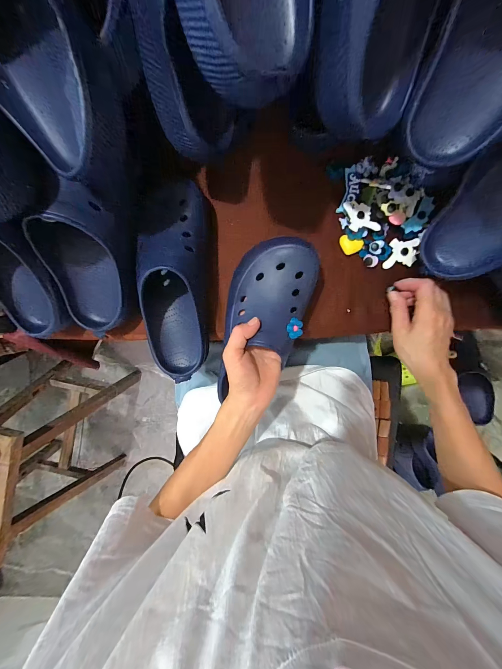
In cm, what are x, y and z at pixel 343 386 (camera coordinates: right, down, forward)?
(17.1, 9.6, 49.7)

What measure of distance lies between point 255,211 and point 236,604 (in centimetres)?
42.6

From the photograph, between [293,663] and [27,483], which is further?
[27,483]

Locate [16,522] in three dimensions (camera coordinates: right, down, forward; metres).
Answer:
(-0.602, 0.483, 0.692)

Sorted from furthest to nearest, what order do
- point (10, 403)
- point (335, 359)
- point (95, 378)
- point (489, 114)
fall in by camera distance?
point (95, 378) → point (10, 403) → point (335, 359) → point (489, 114)

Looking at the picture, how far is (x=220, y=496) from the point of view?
0.27 m

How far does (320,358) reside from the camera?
51.2 centimetres

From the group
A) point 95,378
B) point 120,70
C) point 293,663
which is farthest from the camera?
point 95,378

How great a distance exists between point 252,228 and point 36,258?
0.922 ft

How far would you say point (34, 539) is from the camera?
1295 millimetres

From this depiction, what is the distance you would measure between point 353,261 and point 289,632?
0.39 m

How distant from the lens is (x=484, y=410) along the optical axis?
0.82 m

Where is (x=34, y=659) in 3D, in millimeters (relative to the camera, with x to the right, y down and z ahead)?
(-144, 216, 179)

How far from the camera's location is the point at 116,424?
115.1 cm

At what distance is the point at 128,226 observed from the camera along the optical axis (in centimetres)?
34.4

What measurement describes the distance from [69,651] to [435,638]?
230 mm

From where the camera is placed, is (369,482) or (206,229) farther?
(206,229)

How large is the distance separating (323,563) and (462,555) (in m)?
0.12

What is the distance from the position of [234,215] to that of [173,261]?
0.14 m

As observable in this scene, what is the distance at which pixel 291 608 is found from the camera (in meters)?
0.18

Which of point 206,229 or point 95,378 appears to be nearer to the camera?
point 206,229

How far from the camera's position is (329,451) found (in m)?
0.36

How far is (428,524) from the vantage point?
0.25 metres
